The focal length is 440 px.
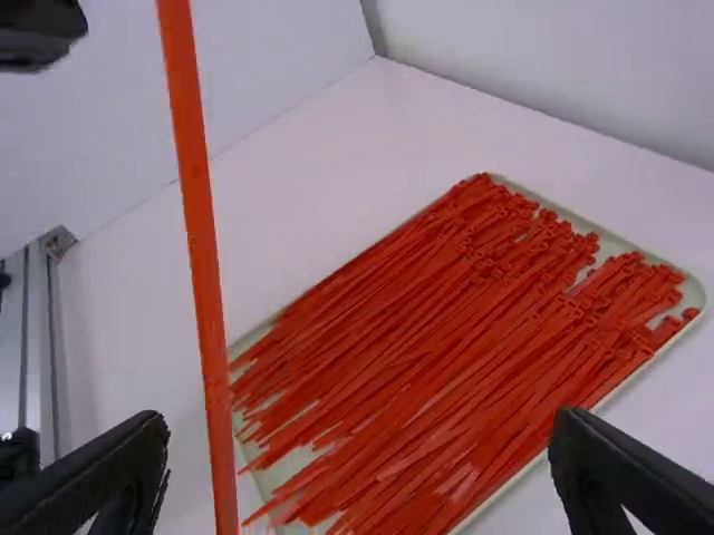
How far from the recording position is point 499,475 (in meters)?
0.297

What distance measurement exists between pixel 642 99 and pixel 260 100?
21.90 inches

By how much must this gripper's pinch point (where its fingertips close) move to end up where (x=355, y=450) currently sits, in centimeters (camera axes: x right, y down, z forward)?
(-0.3, 10.4, 24.5)

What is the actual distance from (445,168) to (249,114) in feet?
1.260

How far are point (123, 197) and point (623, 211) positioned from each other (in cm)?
70.2

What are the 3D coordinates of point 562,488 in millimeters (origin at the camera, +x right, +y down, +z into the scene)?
(42, 45, 90)

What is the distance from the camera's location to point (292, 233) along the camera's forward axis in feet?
1.796

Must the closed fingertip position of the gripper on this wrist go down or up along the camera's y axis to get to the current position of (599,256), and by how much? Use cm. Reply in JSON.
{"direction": "up", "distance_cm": 4.9}

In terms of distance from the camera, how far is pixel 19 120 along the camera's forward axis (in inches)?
23.13

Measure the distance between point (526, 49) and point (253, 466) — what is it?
1.860 feet

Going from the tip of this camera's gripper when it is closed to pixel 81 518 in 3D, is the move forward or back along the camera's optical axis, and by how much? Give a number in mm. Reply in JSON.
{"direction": "back", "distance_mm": 28}

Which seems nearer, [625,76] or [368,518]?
[368,518]

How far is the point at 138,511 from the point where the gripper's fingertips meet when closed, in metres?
0.046

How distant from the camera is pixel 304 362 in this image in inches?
16.17

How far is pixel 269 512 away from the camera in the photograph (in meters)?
0.335

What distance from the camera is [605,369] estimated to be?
317 millimetres

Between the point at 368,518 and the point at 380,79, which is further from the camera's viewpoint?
the point at 380,79

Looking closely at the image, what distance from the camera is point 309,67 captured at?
757mm

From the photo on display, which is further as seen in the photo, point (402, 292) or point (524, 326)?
point (402, 292)

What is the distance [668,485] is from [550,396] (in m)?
0.283

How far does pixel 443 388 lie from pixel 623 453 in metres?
0.289

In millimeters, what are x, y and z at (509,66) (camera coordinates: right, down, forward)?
(204, -280, 588)

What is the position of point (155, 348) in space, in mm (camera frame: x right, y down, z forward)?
(-228, 85, 490)

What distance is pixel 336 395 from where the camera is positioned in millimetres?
379

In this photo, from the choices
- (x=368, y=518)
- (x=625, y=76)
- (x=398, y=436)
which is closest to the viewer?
(x=368, y=518)

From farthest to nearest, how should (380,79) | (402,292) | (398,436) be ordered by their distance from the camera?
1. (380,79)
2. (402,292)
3. (398,436)

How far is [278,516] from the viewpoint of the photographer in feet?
1.083
